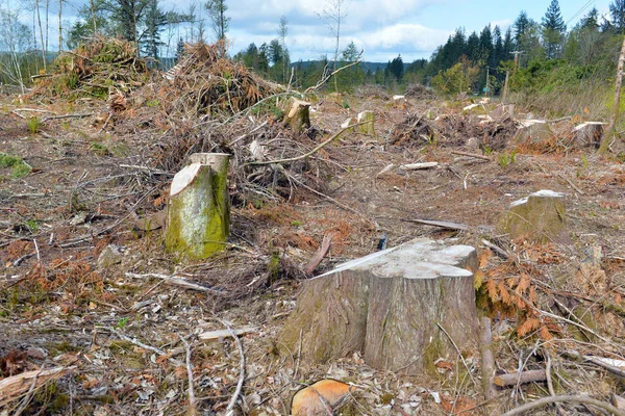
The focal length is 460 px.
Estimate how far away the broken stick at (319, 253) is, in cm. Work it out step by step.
Endpoints: (333, 234), (305, 274)
Physical span ≈ 41.2 cm
Span in the image = √((333 - 305)² + (274 - 234)²) = 49 px
Depth = focal length · physical span / span in the image = 460 · 41.2 / 49 = 386.8 cm
